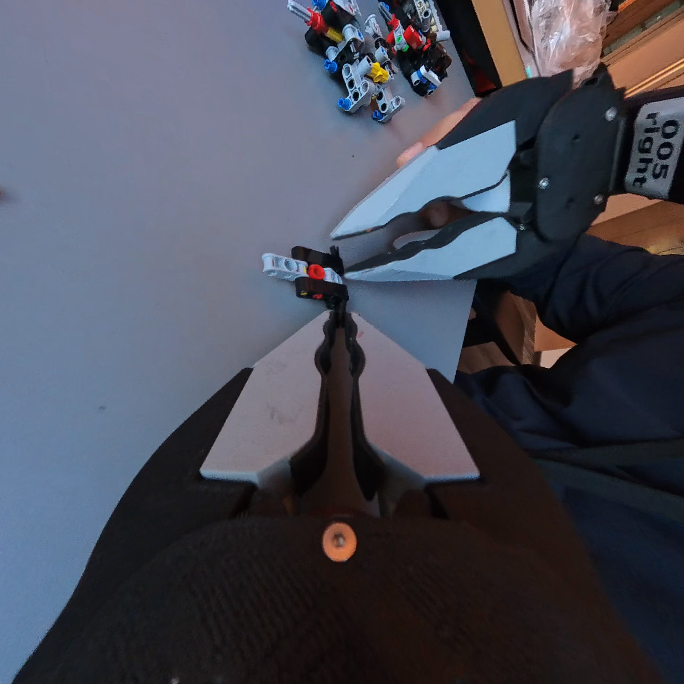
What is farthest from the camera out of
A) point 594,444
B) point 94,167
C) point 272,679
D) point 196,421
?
point 594,444

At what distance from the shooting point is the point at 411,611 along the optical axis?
0.042m

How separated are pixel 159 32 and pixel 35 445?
16.9 cm

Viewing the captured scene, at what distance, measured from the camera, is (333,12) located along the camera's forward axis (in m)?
0.175

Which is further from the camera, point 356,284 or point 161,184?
point 356,284

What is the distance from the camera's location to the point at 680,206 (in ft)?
11.556

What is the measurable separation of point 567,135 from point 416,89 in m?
0.233

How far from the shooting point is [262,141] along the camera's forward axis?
153 mm

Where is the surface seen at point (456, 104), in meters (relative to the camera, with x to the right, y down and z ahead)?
(0.158, -0.327, 0.396)

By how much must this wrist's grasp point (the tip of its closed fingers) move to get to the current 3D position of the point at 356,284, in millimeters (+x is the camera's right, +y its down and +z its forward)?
(9, -22, 33)

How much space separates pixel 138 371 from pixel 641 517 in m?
0.320

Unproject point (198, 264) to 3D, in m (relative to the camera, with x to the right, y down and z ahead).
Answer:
(-0.060, -0.032, 0.119)

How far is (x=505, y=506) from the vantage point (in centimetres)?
5.9

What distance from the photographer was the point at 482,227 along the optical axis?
0.519ft

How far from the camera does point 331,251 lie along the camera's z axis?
0.547ft

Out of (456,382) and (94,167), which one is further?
(456,382)

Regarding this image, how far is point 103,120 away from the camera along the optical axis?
0.105m

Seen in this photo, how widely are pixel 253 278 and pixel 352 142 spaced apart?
14.7 centimetres

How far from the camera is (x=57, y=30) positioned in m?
0.100

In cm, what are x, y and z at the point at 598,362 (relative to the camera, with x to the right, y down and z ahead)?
(25.3, 2.0, 28.4)

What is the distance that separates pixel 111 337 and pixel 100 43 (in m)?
0.113

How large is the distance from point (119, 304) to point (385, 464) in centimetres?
10.1

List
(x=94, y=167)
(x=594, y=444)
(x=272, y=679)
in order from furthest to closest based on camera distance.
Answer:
(x=594, y=444), (x=94, y=167), (x=272, y=679)

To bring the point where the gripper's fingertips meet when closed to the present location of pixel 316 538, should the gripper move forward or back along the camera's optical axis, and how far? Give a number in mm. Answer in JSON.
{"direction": "back", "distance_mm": 102}

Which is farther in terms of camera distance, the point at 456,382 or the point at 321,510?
the point at 456,382

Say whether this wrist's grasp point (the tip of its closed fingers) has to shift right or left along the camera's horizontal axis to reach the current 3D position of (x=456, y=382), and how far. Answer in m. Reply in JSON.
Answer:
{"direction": "right", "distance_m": 0.140}

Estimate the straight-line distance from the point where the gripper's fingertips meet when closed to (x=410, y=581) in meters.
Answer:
0.120
